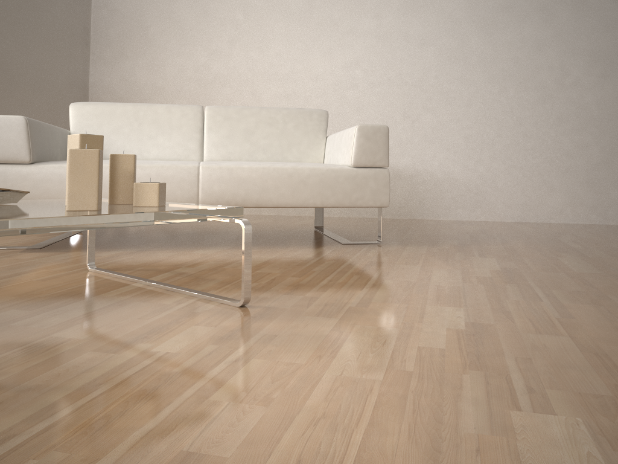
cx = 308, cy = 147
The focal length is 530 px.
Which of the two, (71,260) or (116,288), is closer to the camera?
(116,288)

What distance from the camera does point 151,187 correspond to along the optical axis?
52.6 inches

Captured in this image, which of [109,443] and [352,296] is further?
[352,296]

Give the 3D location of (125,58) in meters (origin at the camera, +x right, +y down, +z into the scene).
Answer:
(-1.72, -0.83, 4.95)

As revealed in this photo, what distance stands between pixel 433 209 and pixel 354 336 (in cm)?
318

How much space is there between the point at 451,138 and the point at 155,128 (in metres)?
2.31

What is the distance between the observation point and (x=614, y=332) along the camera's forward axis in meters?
1.14

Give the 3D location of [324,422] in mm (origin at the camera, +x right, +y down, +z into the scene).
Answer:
(21, 369, 712)

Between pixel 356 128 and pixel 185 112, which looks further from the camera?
pixel 185 112

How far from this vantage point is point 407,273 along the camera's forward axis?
1807 millimetres

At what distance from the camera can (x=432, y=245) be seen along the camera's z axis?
8.41ft

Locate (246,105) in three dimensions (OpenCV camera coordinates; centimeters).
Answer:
(-54, -36, 461)

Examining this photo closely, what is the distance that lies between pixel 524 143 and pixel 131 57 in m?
3.50

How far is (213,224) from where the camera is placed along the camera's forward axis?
3.59m

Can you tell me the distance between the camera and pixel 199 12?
4.77 meters

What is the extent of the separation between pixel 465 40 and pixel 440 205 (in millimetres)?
1313

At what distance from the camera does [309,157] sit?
3046 millimetres

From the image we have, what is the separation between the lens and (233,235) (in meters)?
2.91

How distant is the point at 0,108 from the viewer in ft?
13.3

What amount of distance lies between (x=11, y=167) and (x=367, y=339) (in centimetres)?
181

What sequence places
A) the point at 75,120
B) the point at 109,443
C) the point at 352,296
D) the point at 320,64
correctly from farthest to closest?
the point at 320,64, the point at 75,120, the point at 352,296, the point at 109,443

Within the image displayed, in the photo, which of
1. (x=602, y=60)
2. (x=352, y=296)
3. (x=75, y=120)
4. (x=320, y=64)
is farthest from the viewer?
(x=320, y=64)

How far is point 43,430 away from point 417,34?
157 inches
